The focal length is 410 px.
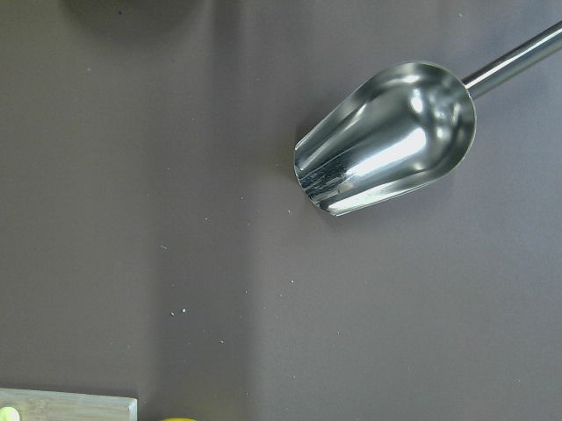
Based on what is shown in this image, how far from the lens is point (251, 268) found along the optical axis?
36.6 cm

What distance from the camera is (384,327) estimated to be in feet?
1.185

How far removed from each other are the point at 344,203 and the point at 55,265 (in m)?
0.271

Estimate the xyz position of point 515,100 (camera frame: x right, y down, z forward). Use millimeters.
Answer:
(200, -94, 348)

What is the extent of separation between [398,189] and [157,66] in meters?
0.238

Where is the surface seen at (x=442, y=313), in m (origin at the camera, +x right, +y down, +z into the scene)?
(0.141, 0.092, 0.358)

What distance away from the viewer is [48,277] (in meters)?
0.377

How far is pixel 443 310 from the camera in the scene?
14.09 inches

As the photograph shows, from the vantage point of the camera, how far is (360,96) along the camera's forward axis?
1.090 ft

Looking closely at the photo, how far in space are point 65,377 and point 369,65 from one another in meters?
0.399

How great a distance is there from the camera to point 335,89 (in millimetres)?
356

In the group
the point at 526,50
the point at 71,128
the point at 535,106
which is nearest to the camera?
the point at 526,50

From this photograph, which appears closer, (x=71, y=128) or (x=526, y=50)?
(x=526, y=50)

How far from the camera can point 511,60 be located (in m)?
0.308

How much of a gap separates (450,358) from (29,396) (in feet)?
1.280

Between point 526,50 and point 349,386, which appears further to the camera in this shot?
point 349,386

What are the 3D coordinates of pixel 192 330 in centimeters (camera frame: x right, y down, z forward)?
(-8.2, 11.1, 37.1)

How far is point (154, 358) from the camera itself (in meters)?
0.374

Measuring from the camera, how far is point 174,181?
0.367m

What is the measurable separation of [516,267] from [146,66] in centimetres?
37.3

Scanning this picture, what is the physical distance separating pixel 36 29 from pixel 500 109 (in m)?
0.421

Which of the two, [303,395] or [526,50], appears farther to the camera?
[303,395]

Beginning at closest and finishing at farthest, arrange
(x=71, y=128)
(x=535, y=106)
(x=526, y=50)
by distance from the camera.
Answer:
(x=526, y=50) < (x=535, y=106) < (x=71, y=128)
